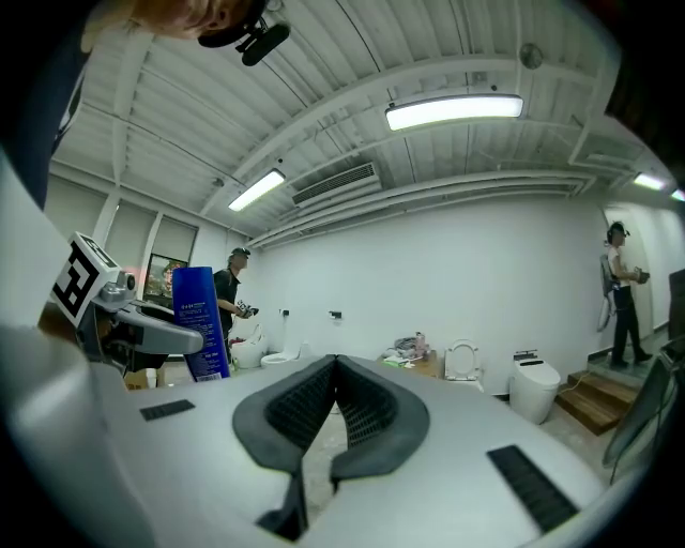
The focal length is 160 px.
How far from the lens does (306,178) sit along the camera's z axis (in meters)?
1.986

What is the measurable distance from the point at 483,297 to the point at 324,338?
2190mm

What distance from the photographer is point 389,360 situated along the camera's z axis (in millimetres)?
1356

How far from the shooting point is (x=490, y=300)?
1.440 metres

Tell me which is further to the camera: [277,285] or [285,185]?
[277,285]

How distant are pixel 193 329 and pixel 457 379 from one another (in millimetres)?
1982

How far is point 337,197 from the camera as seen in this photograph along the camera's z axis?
204.4 cm

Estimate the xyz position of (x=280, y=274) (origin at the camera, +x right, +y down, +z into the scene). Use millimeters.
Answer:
(-1205, -101, 3160)

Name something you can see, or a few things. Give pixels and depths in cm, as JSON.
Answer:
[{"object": "bottle", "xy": [200, 324], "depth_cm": 14.8}]

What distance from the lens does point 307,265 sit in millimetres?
2841

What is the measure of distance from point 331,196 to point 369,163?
2.336 ft

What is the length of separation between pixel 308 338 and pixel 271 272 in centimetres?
168.6

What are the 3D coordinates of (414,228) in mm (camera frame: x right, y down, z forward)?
(1006, -694, 2036)

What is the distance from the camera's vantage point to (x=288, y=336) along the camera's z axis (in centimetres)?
235.7

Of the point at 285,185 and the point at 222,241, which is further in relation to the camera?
the point at 222,241

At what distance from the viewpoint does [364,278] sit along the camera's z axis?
2274 millimetres

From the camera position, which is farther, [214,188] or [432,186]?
[214,188]

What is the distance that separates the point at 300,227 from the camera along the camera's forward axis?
2646 millimetres
